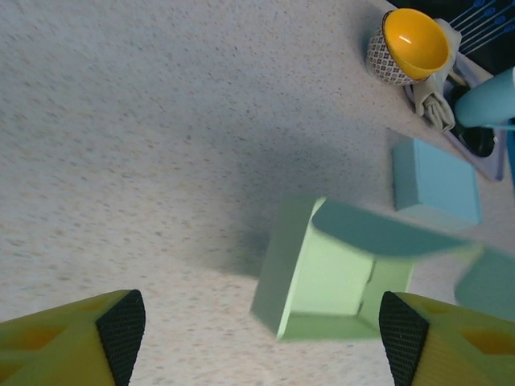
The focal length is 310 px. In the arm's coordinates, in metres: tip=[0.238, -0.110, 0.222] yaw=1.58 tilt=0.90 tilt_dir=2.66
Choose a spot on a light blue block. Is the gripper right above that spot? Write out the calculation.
Light blue block: pixel (435, 184)
Where the gripper would land: (136, 292)
Offset right in the picture: about 0.390 m
Offset up in the picture: about 0.151 m
Picture right, in the arm's axes = (cos(yaw), sin(yaw)) = (cos(1.58), sin(1.58)) = (-0.009, 1.000)
Picture up, in the arm's axes = (-sin(yaw), cos(yaw)) = (-1.000, -0.009)
Move = offset right * picture right + offset up * picture up = 0.390 * (-0.009, 1.000) + 0.151 * (-1.000, -0.009) = (-0.155, 0.389) m
Target = tip + move = (0.238, -0.110) + (-0.155, 0.389) = (0.083, 0.279) m
Distance to move = sqrt((-0.155)^2 + 0.389^2) = 0.419 m
Lined up (within 0.02 m)? 0.419 >= 0.02, so no
